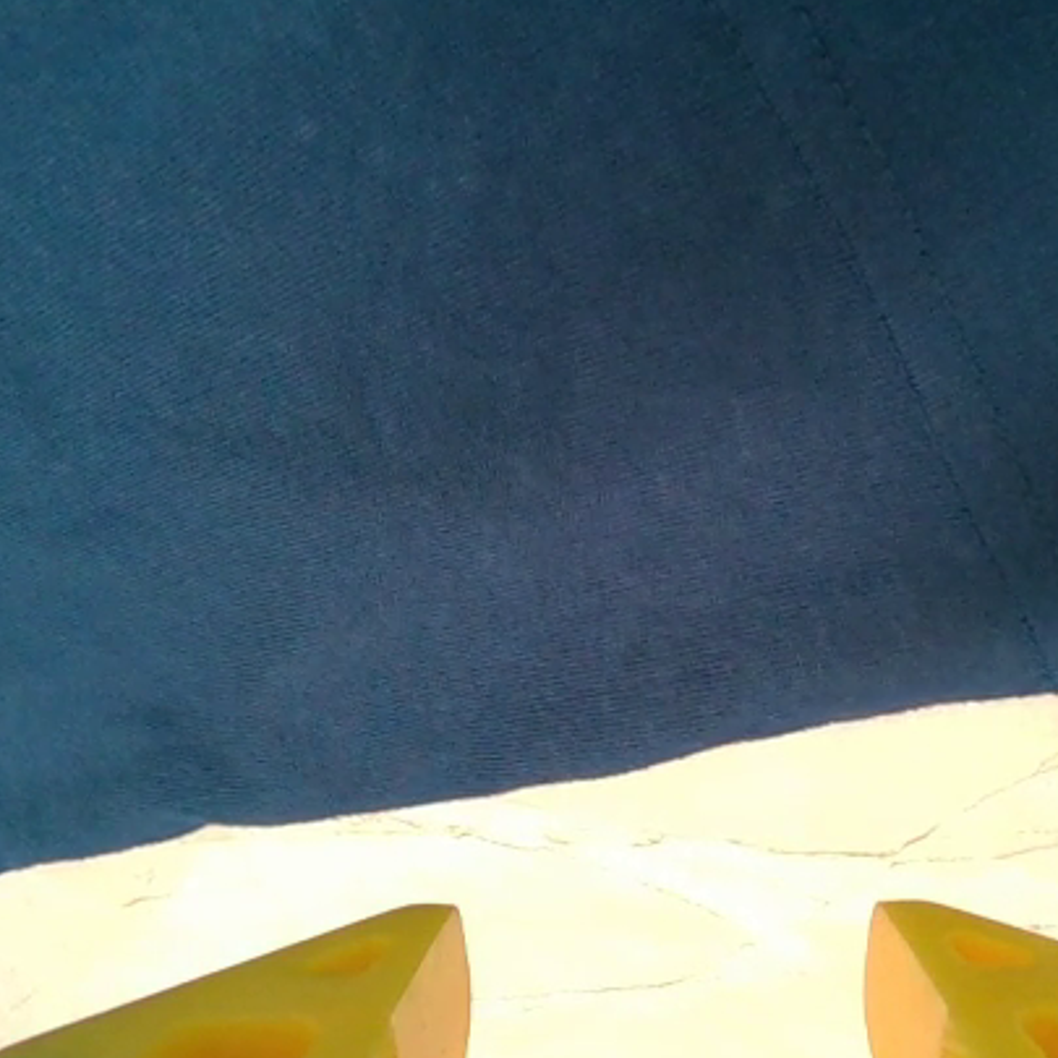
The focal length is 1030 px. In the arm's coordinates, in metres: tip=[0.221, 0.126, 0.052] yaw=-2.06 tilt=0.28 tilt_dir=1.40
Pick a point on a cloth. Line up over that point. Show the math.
Cloth: at (406, 369)
Going straight down, the gripper lands at: (751, 672)
Offset right in the picture ≈ -0.042 m
Offset up in the picture ≈ 0.037 m
Picture right, in the arm's axes = (cos(yaw), sin(yaw)) = (cos(-2.06), sin(-2.06)) = (-0.470, -0.883)
Picture up, in the arm's axes = (-sin(yaw), cos(yaw)) = (0.883, -0.470)
Move = offset right · picture right + offset up · picture up = -0.042 · (-0.470, -0.883) + 0.037 · (0.883, -0.470) = (0.052, 0.020) m
Goal = tip + move = (0.221, 0.126) + (0.052, 0.020) = (0.273, 0.146) m
Length of the move = √(0.052² + 0.020²) = 0.056 m
Already lined up (within 0.02 m)? 0.056 ≥ 0.02, so no
